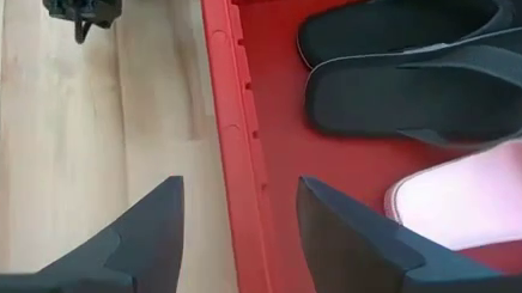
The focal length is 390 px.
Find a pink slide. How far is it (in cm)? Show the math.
Pixel: (511, 193)
Opposite edges: (488, 150), (497, 241)
Apparent span = sqrt((497 - 488)^2 + (241 - 150)^2) = 91 px
Physical span: about 8.7 cm
Distance = focal length * physical span / apparent span = 390 * 8.7 / 91 = 37.3 cm
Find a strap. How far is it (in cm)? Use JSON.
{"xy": [495, 61], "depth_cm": 34.6}
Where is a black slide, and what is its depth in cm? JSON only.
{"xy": [447, 10], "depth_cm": 43.6}
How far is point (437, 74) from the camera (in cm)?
37.5
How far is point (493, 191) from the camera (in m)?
0.37
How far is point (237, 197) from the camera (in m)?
0.22
